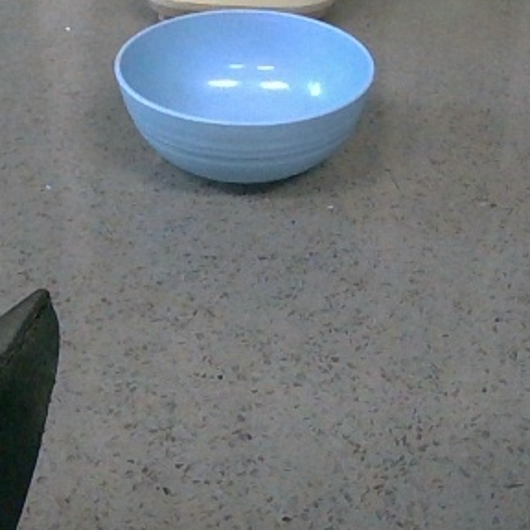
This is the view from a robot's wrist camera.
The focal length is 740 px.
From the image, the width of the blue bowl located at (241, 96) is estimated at 11.5 cm.
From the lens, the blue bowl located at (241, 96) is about 44.0 cm away.
